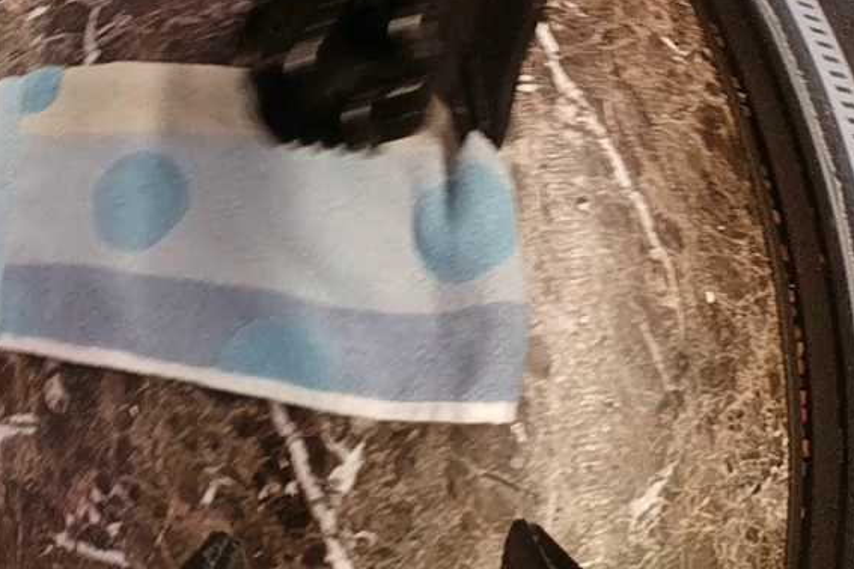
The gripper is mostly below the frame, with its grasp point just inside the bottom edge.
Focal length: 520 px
For the towel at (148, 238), give the up-or-down offset from the gripper's boresight in the wrist image. Measure in millimetres. Tell me briefly.
It's 23 millimetres up.
Determine the axial distance between the fingertips and the towel. Measure in millimetres. Tell me briefly.
It's 125 millimetres.
From the wrist camera, does the towel show up left or right of the gripper? Tell me briefly.
Should be left.
